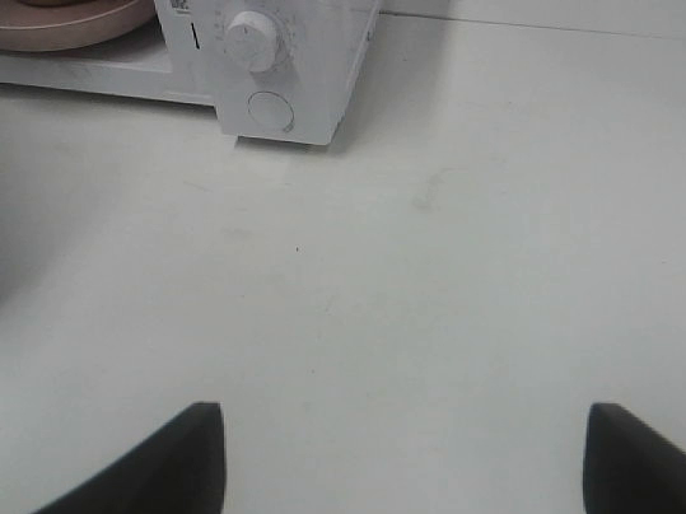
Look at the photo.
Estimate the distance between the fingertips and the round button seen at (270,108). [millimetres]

425 mm in a straight line.

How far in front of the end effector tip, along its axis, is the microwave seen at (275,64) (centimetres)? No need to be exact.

Close to 39 cm.

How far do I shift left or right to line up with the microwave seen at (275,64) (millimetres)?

It comes to 88 mm left.

